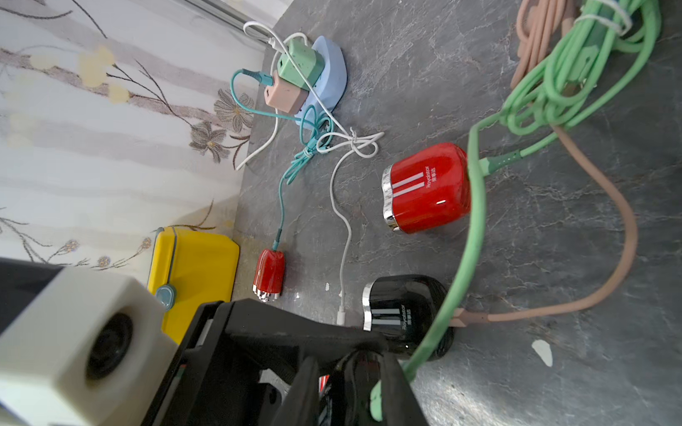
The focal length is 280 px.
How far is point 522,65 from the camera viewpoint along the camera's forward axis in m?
0.160

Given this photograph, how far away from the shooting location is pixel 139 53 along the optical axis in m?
0.642

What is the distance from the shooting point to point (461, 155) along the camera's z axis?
0.596 feet

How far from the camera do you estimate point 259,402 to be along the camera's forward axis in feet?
0.497

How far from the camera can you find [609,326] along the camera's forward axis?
130 mm

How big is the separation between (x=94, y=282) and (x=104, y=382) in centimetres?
2.7

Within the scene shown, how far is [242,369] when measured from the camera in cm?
14.2

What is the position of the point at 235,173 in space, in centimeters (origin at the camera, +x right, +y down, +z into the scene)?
(-28.7, -10.1, 77.6)

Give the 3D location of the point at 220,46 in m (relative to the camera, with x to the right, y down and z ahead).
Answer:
(-0.309, -0.401, 0.733)

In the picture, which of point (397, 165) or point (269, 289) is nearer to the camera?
point (397, 165)

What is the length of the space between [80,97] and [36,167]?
0.507 feet

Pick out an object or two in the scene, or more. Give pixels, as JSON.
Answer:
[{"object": "pink cable", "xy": [539, 313]}, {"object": "green plug", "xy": [376, 401]}]

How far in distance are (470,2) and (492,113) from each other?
0.323 feet

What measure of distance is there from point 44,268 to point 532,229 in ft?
0.697

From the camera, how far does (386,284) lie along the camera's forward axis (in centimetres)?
21.1

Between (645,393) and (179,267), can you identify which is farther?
(179,267)

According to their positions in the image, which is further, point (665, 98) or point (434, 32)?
point (434, 32)

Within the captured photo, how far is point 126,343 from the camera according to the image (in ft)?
0.296
